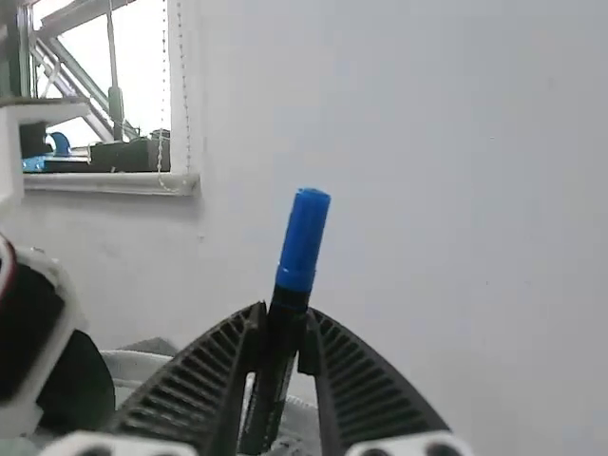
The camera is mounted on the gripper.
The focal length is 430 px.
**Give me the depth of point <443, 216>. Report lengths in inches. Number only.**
16.6

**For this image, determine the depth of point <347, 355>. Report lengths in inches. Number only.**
4.1

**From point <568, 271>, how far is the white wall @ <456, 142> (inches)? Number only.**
5.8

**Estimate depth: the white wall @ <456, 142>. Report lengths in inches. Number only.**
16.0

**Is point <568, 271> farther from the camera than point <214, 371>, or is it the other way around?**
point <568, 271>

